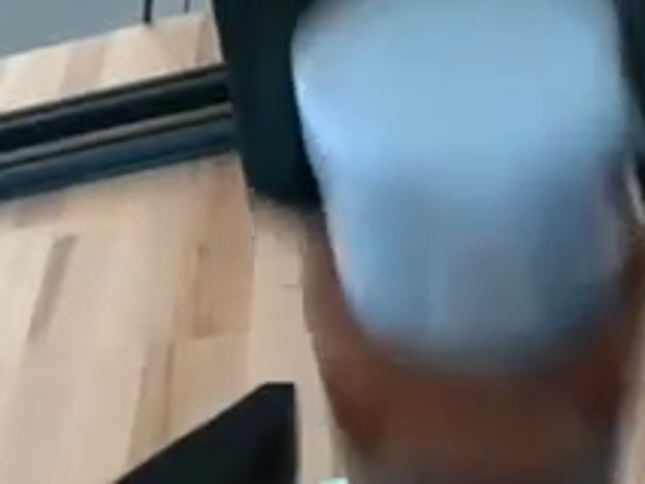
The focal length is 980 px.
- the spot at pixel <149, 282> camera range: 56.0 cm
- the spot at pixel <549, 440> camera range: 8.2 cm
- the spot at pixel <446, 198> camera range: 6.6 cm
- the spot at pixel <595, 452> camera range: 8.7 cm
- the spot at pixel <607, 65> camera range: 6.9 cm
